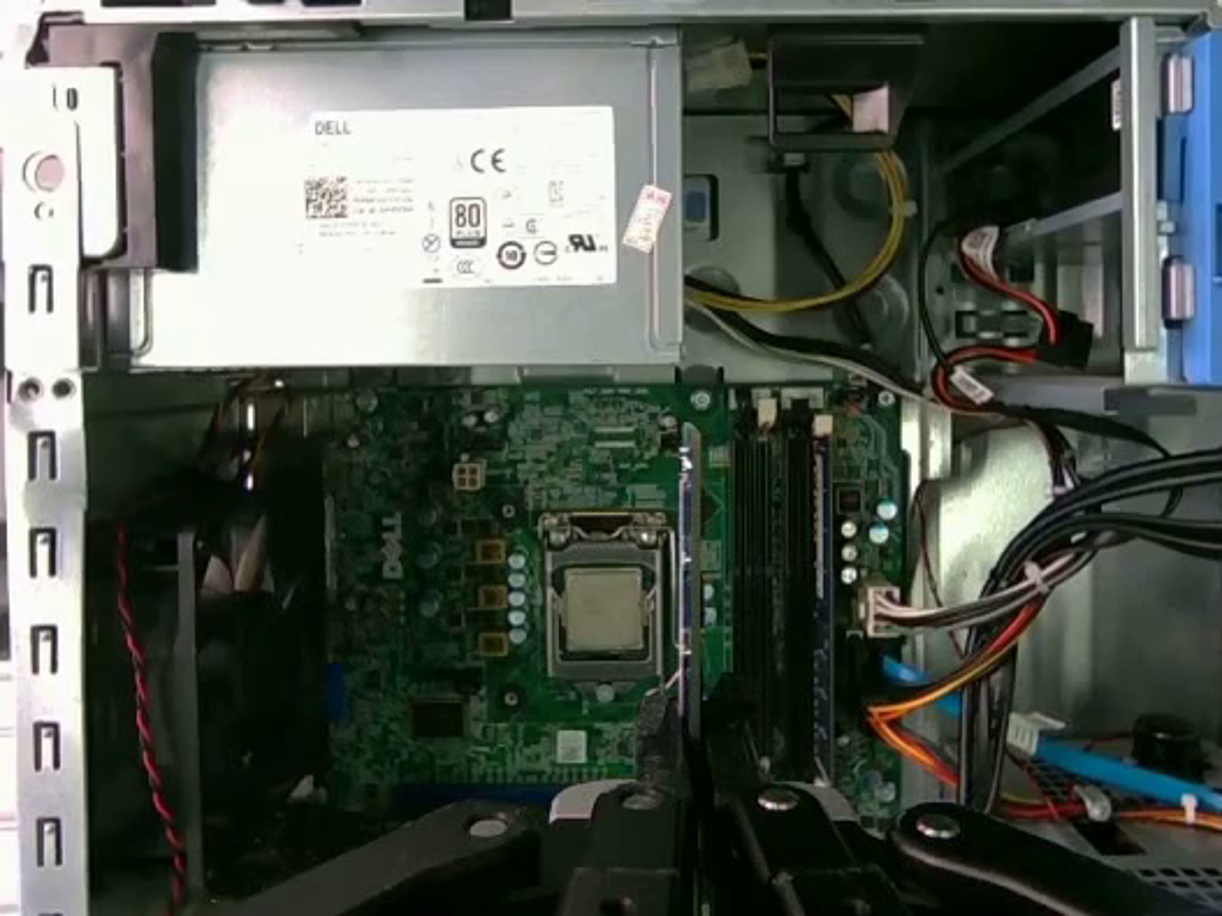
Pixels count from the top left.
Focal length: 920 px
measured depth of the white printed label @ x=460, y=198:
22.0cm
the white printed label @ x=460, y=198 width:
4.2cm
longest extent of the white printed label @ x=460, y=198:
7.7cm
